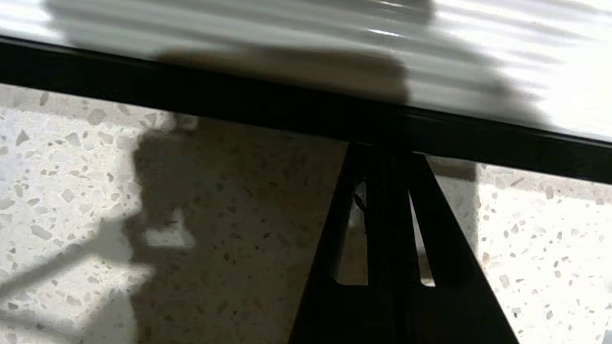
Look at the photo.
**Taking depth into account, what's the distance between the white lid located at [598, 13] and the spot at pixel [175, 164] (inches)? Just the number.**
5.0

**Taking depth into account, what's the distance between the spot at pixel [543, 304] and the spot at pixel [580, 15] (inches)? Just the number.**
5.0

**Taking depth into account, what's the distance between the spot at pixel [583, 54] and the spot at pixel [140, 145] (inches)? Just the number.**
5.2

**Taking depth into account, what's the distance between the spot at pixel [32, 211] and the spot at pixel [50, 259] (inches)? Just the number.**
0.7

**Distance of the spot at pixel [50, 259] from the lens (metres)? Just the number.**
0.165

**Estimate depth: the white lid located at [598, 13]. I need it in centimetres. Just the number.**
8.1

